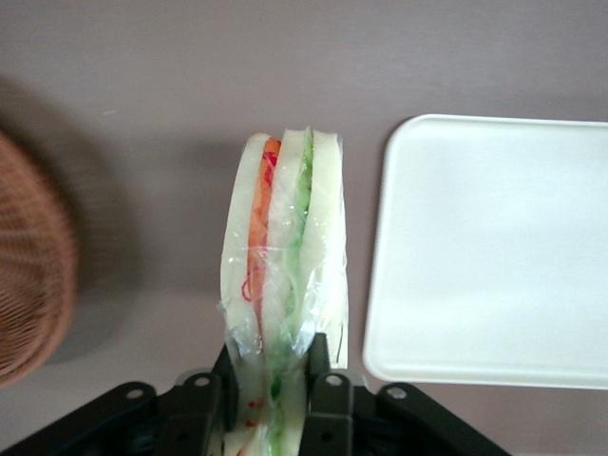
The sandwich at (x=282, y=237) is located 58 mm from the end effector's fingertips.
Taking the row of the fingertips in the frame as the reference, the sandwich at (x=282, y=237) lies above it.
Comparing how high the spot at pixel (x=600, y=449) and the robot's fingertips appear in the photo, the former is lower.
